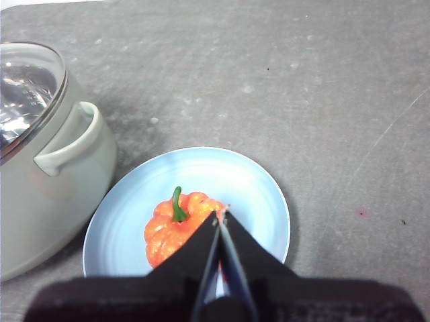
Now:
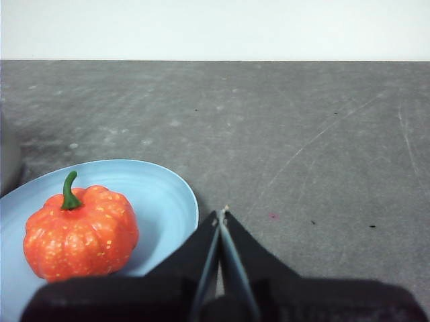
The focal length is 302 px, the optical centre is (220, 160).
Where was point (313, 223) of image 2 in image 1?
[403, 222]
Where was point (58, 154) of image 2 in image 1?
[143, 130]
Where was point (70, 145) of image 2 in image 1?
[151, 120]
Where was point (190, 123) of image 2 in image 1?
[264, 88]
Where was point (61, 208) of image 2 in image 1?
[172, 220]
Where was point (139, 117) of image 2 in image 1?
[210, 80]
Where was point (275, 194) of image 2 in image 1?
[362, 185]
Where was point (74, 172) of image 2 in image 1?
[179, 187]
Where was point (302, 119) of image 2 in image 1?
[391, 80]
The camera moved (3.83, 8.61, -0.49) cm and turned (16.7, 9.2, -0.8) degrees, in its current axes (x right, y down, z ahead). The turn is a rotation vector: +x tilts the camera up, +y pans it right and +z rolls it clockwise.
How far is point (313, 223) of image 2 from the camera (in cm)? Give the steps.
Same point in image 1: (403, 222)
Lens distortion: small
Corrected for the turn = (403, 222) rotated by (-16.7, -9.2, 0.8) degrees = (356, 315)
Shift in y = 315 − 223 = 92 px
Pixels from centre = 315 − 160 = 155 px
Depth = (focal length × move down − pixels from centre × move ahead) ÷ shift = (302 × 8.61 − 155 × (-0.49)) ÷ 92 = (2600.22 − (-75.95)) ÷ 92 = 2676.17 ÷ 92 = 29.1 cm
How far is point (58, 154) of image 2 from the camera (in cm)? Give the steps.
Same point in image 1: (143, 130)
Lens distortion: small
Corrected for the turn = (143, 130) rotated by (-16.7, -9.2, 0.8) degrees = (87, 218)
Shift in y = 218 − 154 = 64 px
Pixels from centre = 218 − 160 = 58 px
Depth = (focal length × move down − pixels from centre × move ahead) ÷ shift = (302 × 8.61 − 58 × (-0.49)) ÷ 64 = (2600.22 − (-28.42)) ÷ 64 = 2628.64 ÷ 64 = 41.1 cm
